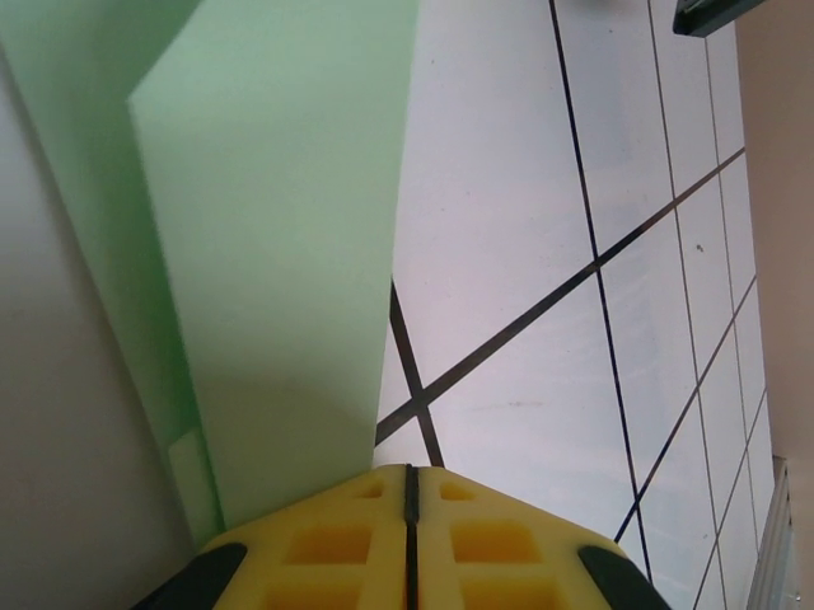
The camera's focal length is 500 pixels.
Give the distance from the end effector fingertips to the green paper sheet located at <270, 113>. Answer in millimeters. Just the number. 69
